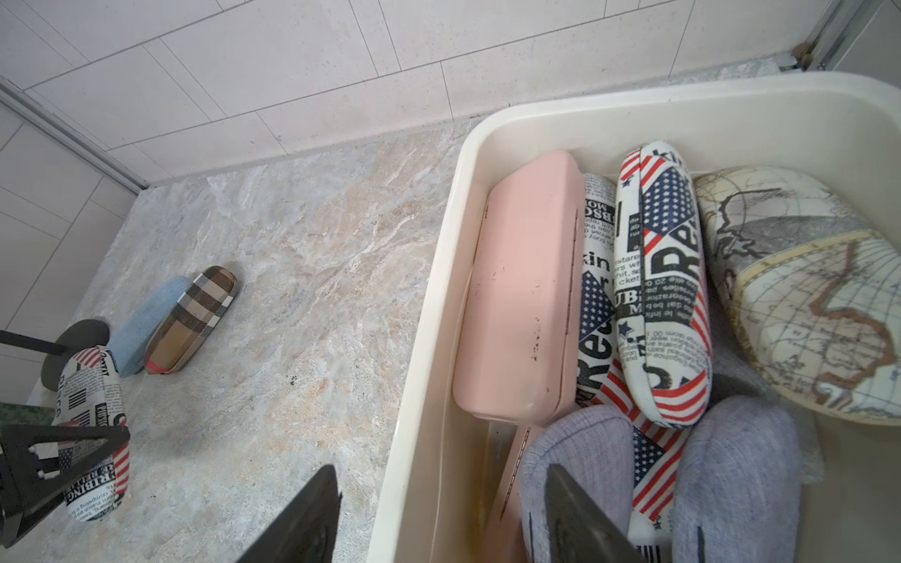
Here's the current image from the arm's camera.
1. Give the horizontal offset in the image from the fingertips to the storage box at pixel x=682, y=93. In metres, please. Tell me briefly.
Approximately 0.152 metres to the right.
2. Can you tell how far the storage box at pixel x=682, y=93 is from the camera (metres)? Tell me briefly.
About 0.198 metres.
